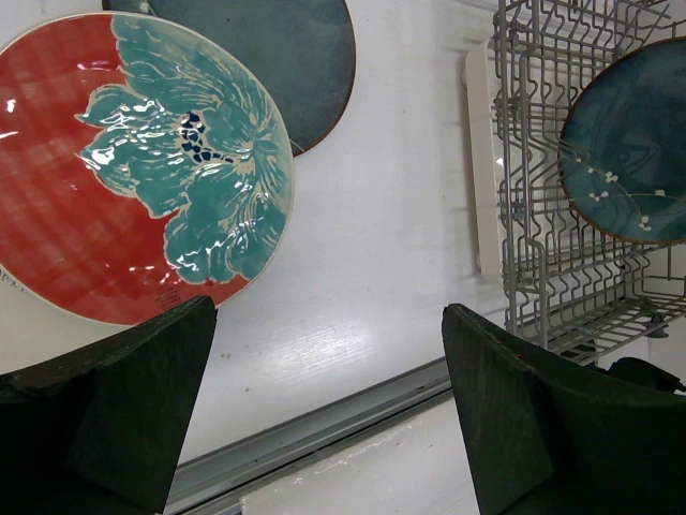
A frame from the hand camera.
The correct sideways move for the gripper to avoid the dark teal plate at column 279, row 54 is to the right.
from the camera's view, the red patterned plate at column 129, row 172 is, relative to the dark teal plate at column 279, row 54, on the left.
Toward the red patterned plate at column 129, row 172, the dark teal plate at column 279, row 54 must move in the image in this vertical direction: down.
